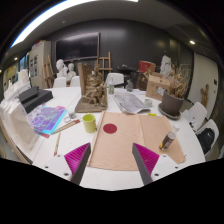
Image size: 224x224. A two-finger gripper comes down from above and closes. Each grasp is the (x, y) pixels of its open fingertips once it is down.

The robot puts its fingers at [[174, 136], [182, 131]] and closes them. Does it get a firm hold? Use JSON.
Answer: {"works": false, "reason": "slips"}

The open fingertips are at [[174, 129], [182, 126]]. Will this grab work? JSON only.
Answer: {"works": false, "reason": "finger_hits_object"}

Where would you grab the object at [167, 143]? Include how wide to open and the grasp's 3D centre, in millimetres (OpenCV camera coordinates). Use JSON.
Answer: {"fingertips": [[169, 127], [179, 134]], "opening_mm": 67, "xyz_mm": [287, 90, 323]}

